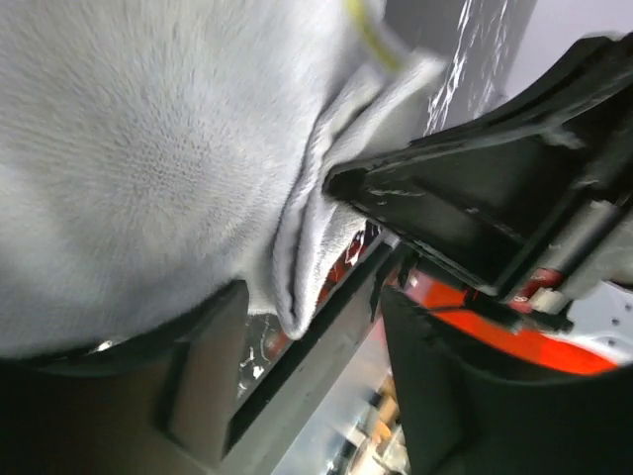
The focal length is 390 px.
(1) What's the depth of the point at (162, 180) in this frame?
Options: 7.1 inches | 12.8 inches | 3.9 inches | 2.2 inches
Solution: 3.9 inches
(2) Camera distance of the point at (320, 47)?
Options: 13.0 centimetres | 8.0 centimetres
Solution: 13.0 centimetres
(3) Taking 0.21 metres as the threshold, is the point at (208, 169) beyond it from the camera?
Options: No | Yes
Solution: No
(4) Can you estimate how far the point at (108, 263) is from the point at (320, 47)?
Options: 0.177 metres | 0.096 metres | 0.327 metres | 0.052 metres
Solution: 0.096 metres
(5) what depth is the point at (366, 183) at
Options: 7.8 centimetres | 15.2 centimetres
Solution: 15.2 centimetres
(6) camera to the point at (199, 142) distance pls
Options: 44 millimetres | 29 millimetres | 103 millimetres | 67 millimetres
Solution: 103 millimetres
